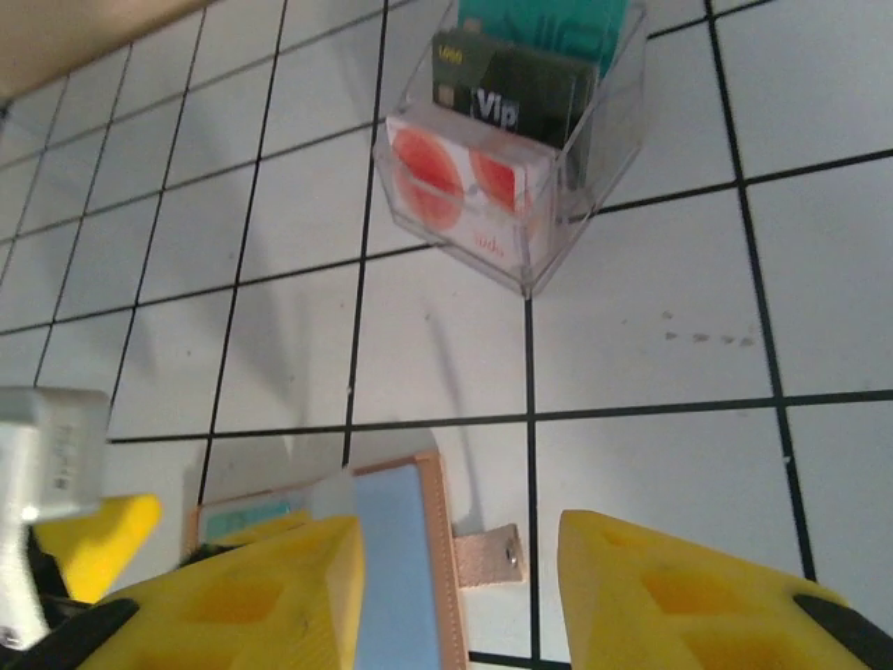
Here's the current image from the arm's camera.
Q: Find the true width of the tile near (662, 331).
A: 9.4cm
